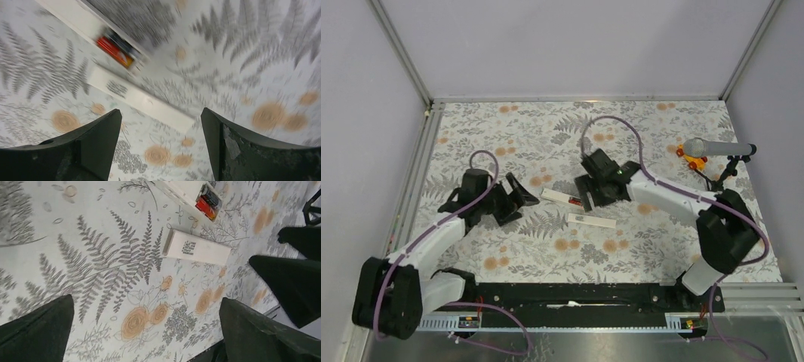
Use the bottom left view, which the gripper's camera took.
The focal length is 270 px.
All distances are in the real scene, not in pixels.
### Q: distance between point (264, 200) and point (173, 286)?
23.1 cm.

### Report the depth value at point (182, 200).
24.7 cm.

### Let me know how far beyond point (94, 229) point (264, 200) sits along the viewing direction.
23.5 cm.

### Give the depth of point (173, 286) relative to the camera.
32.3 cm.

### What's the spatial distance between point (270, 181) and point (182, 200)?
24.7 cm.

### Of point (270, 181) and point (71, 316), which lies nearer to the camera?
Point (71, 316).

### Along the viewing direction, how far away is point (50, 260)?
18.5 cm.

